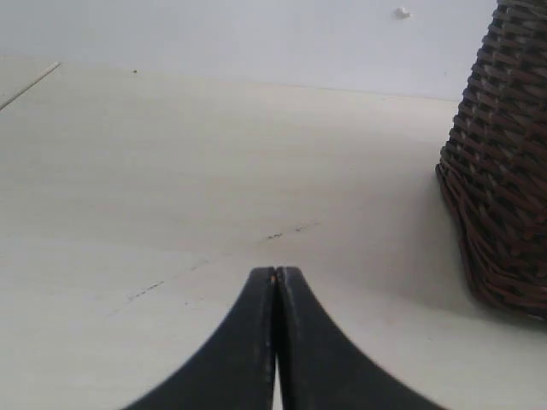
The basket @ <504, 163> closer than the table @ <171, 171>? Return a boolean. True
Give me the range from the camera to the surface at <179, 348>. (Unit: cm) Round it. 28 centimetres
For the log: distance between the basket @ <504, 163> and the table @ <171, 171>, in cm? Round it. 31 centimetres
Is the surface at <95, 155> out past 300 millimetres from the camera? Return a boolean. True
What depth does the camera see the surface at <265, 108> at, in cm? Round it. 60 centimetres
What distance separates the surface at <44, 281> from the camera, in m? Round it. 0.32 metres
